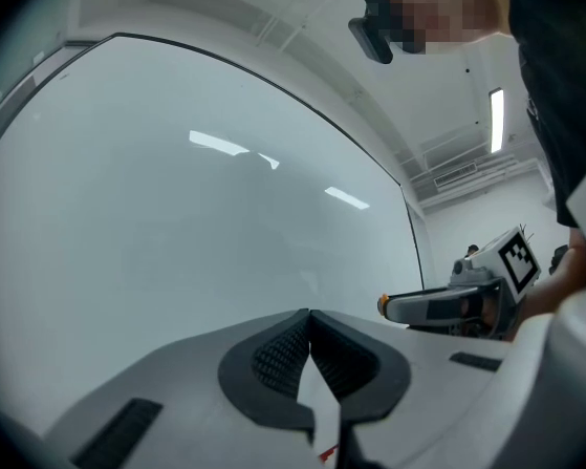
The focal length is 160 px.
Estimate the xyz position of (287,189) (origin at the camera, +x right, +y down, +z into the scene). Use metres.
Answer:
(-0.009, -0.074, 0.254)

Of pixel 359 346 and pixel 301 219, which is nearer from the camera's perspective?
pixel 359 346

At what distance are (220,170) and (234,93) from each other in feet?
0.625

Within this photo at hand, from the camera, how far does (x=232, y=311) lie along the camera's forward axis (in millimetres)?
164

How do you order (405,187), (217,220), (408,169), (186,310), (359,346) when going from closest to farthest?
(359,346)
(186,310)
(217,220)
(405,187)
(408,169)

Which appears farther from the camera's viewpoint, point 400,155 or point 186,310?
point 400,155

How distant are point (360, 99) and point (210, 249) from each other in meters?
2.617

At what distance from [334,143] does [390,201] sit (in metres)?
0.321

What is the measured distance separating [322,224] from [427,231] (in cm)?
399.1

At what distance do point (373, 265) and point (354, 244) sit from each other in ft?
0.280

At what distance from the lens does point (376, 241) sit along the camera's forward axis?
0.384m

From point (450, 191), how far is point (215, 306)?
13.150 feet

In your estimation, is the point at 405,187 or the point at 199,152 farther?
the point at 405,187

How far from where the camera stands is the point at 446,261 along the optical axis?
2436 mm

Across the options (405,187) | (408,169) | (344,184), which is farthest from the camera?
(408,169)

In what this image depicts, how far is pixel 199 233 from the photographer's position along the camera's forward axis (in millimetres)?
166

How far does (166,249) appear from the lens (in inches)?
5.62

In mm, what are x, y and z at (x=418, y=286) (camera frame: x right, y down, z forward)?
(511, 221, 516)

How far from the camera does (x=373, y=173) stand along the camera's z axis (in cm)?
50.4

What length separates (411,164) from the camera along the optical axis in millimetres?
2581

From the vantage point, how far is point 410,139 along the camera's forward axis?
2.006 m

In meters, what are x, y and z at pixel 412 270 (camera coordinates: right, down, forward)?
(0.460, 0.142, 0.507)

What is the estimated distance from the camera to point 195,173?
0.580ft
